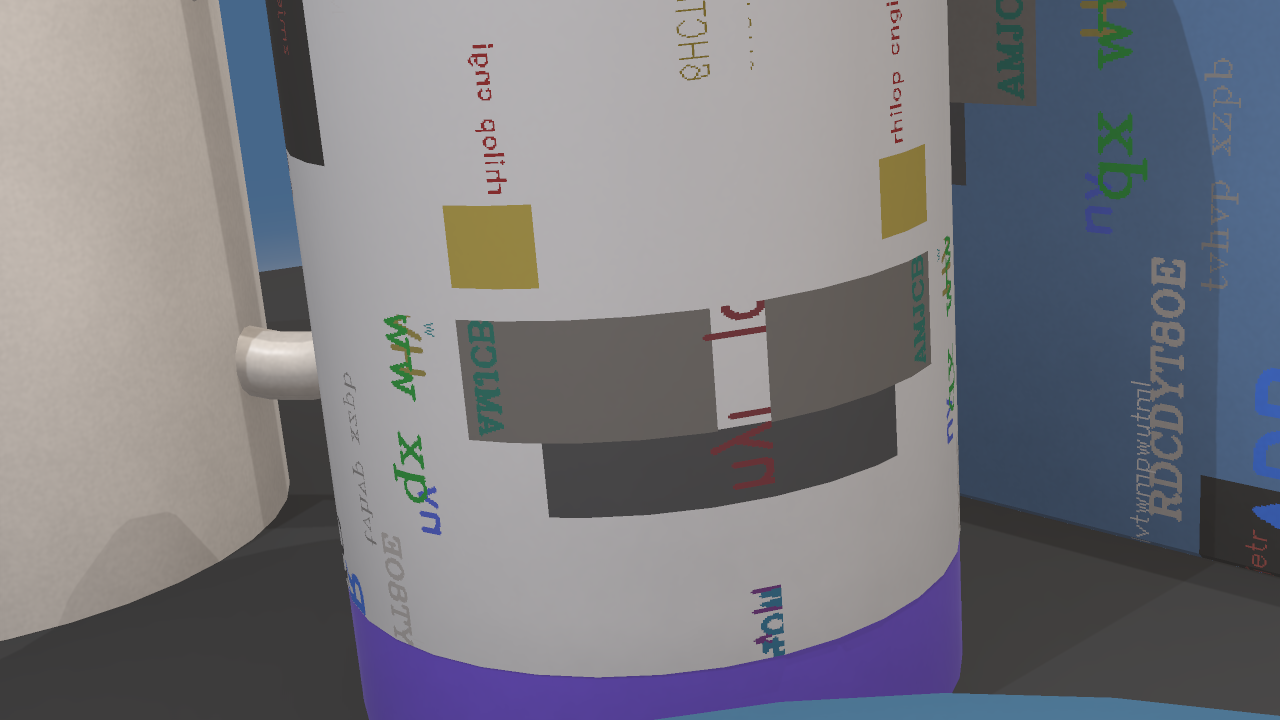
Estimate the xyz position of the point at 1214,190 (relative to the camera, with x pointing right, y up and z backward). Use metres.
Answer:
(0.067, 0.020, -0.190)

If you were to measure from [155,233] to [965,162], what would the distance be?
0.107 meters

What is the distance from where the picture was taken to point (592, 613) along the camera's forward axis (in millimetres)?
151

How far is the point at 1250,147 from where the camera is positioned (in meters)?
0.185

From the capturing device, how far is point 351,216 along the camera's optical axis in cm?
15.1

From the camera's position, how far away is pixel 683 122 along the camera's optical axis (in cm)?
13.9

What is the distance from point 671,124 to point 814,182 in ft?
0.048

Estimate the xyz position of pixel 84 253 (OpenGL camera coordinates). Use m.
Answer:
(-0.070, 0.013, -0.205)

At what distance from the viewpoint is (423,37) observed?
14.0 centimetres

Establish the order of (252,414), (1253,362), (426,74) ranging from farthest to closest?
(252,414) > (1253,362) > (426,74)

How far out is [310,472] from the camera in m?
0.262

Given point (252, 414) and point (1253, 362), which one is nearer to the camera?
point (1253, 362)

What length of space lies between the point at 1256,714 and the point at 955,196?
0.319ft

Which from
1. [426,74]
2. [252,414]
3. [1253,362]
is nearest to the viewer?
[426,74]

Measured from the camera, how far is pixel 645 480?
5.80 inches

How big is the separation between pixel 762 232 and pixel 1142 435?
8.3 cm

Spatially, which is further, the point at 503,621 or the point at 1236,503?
the point at 1236,503

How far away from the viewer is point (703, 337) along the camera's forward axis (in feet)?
0.473

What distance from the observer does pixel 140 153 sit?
0.210 meters

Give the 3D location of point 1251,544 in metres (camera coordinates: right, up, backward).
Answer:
(0.074, -0.022, -0.197)

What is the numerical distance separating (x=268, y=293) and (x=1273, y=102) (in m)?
0.261

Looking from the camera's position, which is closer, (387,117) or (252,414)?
(387,117)

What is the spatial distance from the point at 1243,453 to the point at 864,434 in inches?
2.59
